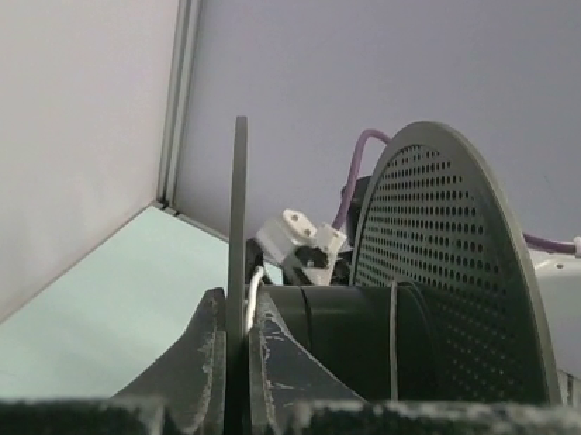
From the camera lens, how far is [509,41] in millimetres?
739

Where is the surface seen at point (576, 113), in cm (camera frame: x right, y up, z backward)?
(37.2, 13.6, -75.0)

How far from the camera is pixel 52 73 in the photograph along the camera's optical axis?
2.130ft

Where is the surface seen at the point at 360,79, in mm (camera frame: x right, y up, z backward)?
(103, 204, -833)

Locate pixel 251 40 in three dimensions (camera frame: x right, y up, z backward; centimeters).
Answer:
(-6.3, 27.7, -86.7)

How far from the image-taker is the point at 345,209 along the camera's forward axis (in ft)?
1.688

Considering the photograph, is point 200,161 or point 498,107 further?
point 200,161

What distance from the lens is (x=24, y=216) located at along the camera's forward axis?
702 millimetres

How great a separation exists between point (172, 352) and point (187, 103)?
0.905 meters

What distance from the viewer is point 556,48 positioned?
2.377 feet

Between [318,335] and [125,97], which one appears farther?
[125,97]

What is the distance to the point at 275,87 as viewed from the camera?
890mm

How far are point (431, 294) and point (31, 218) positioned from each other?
66.5cm

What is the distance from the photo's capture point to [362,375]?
0.573 feet

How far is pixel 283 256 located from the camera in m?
0.467

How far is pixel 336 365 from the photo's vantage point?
6.84 inches

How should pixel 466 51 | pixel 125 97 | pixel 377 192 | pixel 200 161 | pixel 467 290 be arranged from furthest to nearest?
1. pixel 200 161
2. pixel 125 97
3. pixel 466 51
4. pixel 377 192
5. pixel 467 290

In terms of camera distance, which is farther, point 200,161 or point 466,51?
point 200,161

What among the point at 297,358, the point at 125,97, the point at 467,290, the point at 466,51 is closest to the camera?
the point at 297,358

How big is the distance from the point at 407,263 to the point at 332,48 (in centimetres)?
67.8

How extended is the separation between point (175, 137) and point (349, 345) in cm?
86.1

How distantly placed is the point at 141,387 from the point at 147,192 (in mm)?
962

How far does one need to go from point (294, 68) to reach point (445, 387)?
29.67 inches
